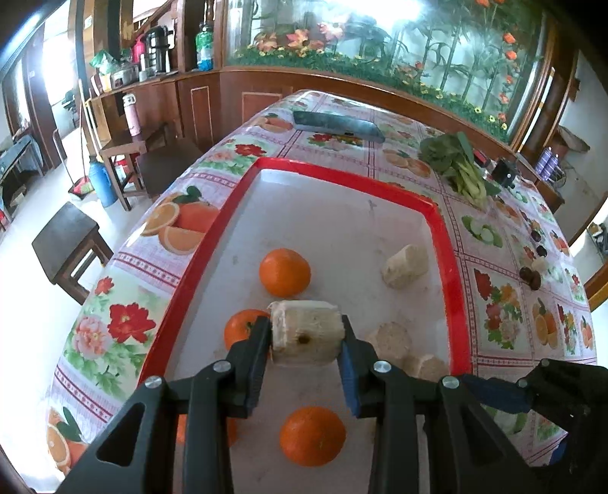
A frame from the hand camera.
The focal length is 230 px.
the pale chunk at (304, 333) / the surface at (286, 336) distance - 0.008 m.
the pale chunk at (304, 333) z distance from camera - 0.097 m.
farther from lens, the surface at (473, 195) or the surface at (281, 242) - The surface at (473, 195).
